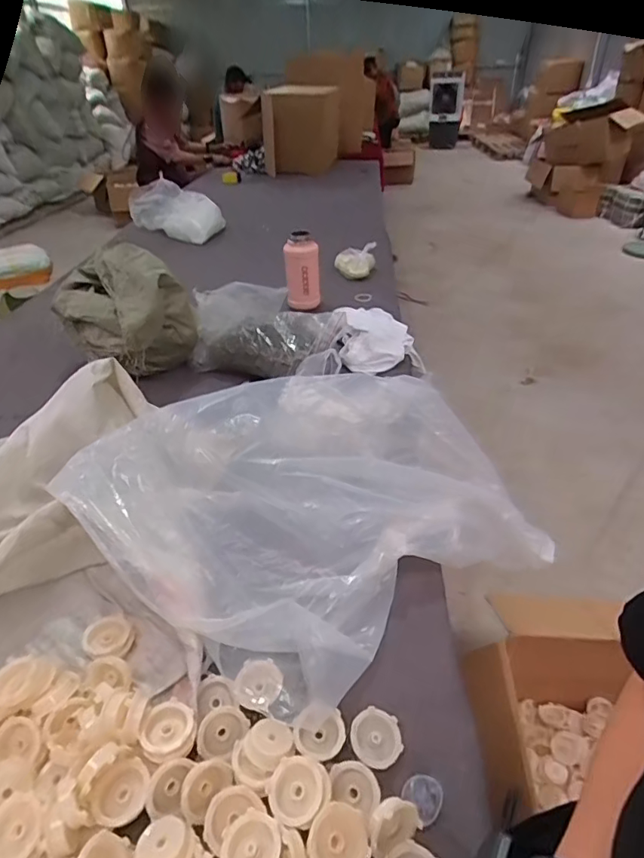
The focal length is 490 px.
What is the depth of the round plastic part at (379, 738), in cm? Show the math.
Endpoints: (373, 706), (373, 770)
True size ≈ 6.8 cm
Apparent size = 770 − 706 = 64 px
Distance = focal length × true size / apparent size = 490 × 6.8 / 64 = 52.1 cm
